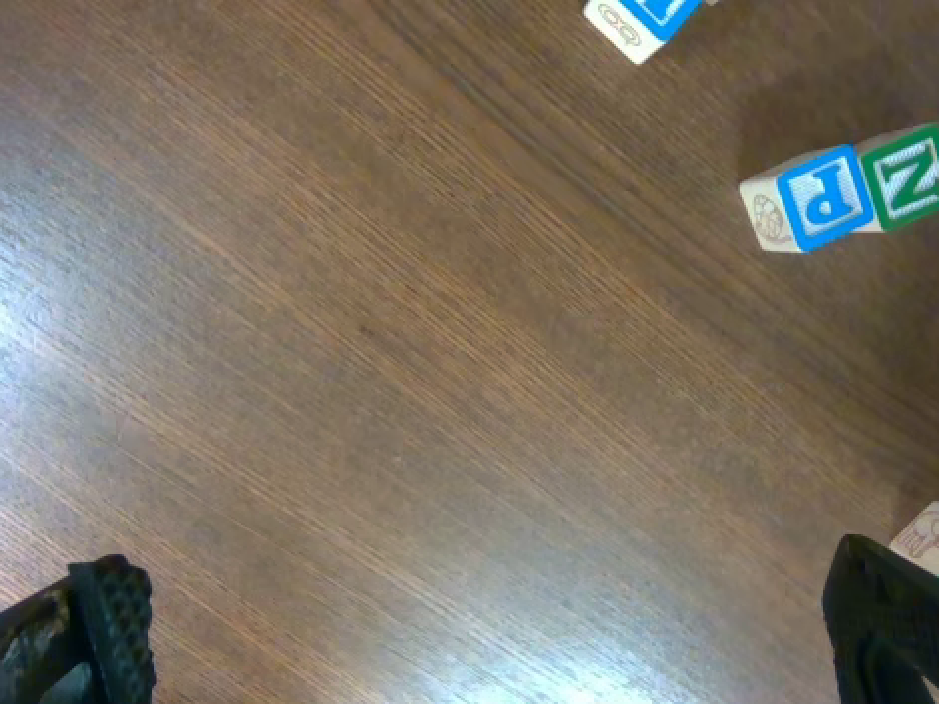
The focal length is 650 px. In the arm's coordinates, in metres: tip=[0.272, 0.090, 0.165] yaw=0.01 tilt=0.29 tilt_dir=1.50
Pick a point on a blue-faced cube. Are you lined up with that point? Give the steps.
Blue-faced cube: at (806, 200)
Where the gripper would land: (453, 372)
Gap right in the picture ≈ 0.125 m
Gap up in the picture ≈ 0.069 m
Picture right, in the arm's axes = (cos(yaw), sin(yaw)) = (cos(0.01), sin(0.01)) = (1.000, 0.010)
Picture up, in the arm's axes = (-sin(yaw), cos(yaw)) = (-0.010, 1.000)
Move = gap right · picture right + gap up · picture up = 0.125 · (1.000, 0.010) + 0.069 · (-0.010, 1.000) = (0.124, 0.070) m
New position = tip + move = (0.272, 0.090) + (0.124, 0.070) = (0.396, 0.160) m
Distance to move = √(0.124² + 0.070²) = 0.142 m
Lined up (within 0.02 m)? 0.142 ≥ 0.02, so no
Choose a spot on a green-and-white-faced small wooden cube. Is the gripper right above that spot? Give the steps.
Green-and-white-faced small wooden cube: at (908, 166)
Where the gripper would land: (453, 372)
Gap right in the picture ≈ 0.160 m
Gap up in the picture ≈ 0.081 m
Picture right, in the arm's axes = (cos(yaw), sin(yaw)) = (cos(0.01), sin(0.01)) = (1.000, 0.010)
Picture up, in the arm's axes = (-sin(yaw), cos(yaw)) = (-0.010, 1.000)
Move = gap right · picture right + gap up · picture up = 0.160 · (1.000, 0.010) + 0.081 · (-0.010, 1.000) = (0.159, 0.083) m
New position = tip + move = (0.272, 0.090) + (0.159, 0.083) = (0.431, 0.173) m
Distance to move = √(0.159² + 0.083²) = 0.179 m
Lined up (within 0.02 m)? 0.179 ≥ 0.02, so no
